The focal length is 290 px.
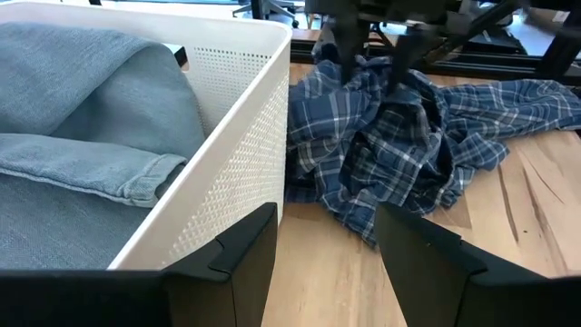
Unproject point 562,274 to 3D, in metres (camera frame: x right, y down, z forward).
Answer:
(0.293, 0.118, 0.316)

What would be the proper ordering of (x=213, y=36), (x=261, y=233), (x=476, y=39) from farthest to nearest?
(x=476, y=39) > (x=213, y=36) > (x=261, y=233)

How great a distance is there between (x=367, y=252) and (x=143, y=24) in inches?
13.03

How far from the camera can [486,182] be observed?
1.341 ft

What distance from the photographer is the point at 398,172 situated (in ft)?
1.166

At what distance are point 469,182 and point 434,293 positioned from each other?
1.233 ft

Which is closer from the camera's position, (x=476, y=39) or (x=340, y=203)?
(x=340, y=203)

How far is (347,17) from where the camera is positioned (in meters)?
0.309

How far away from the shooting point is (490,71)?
614 millimetres

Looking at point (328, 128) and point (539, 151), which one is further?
point (539, 151)

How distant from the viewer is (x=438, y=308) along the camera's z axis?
64mm

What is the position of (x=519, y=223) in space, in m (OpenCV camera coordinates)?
(0.282, 0.072, 0.362)

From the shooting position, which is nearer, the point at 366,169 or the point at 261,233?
the point at 261,233

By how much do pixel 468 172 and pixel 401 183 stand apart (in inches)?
4.47

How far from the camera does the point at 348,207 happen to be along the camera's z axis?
14.33 inches

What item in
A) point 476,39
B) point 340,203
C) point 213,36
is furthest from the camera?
point 476,39

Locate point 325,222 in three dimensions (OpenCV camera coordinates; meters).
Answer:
(0.042, 0.072, 0.380)

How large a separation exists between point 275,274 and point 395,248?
270mm

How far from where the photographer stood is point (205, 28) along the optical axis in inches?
9.90

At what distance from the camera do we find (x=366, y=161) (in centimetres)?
38.5

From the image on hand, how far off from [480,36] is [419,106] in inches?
18.73

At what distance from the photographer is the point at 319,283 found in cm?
32.5

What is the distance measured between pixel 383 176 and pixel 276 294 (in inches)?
7.50
